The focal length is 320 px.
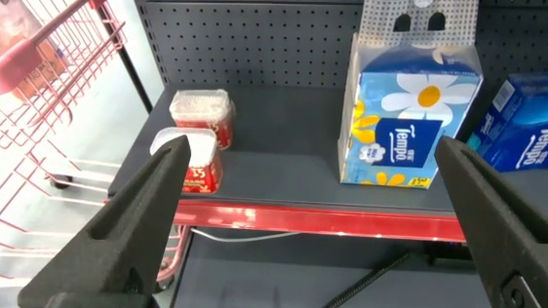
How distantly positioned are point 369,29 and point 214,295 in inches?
27.74

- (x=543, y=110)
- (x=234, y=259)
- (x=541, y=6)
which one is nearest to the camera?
(x=543, y=110)

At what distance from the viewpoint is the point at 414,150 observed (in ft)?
1.38

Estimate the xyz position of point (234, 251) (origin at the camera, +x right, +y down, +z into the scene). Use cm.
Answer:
(-10.4, 26.4, 86.1)

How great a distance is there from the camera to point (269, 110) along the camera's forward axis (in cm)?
63.0

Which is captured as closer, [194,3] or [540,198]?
[540,198]

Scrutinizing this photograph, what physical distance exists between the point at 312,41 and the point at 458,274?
0.69 m

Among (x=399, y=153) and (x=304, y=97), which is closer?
(x=399, y=153)

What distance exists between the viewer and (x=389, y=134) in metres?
0.41

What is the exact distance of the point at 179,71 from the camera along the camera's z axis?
0.69 meters

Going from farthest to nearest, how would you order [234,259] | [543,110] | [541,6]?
[234,259] > [541,6] > [543,110]

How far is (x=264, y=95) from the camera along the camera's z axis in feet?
2.19

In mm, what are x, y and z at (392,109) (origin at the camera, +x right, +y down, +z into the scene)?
(142, -53, 375)

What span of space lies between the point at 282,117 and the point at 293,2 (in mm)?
204

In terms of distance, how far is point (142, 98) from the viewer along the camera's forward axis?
1.13 m

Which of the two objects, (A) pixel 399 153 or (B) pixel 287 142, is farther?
(B) pixel 287 142

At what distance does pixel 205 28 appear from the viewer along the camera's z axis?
60.8 cm

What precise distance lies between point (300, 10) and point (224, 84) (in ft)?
0.75

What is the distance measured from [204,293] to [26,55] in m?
0.63

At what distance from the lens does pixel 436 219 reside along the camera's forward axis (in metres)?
0.45

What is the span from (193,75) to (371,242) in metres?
0.62

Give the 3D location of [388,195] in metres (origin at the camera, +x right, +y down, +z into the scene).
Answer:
(0.175, 0.063, 0.476)

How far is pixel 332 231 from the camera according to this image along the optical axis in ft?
1.56
